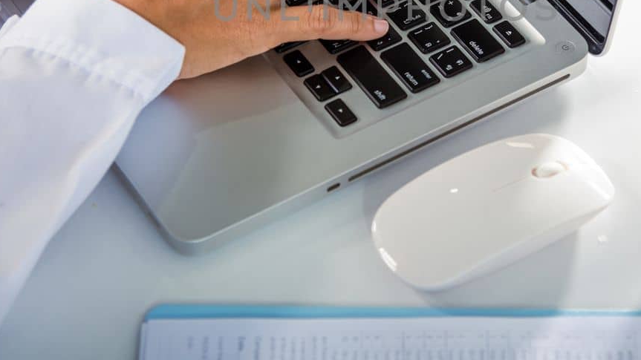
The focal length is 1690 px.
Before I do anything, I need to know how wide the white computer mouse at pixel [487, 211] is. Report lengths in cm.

5.4

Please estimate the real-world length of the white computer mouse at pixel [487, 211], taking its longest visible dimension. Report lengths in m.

0.110

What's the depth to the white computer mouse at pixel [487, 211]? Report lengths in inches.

30.8

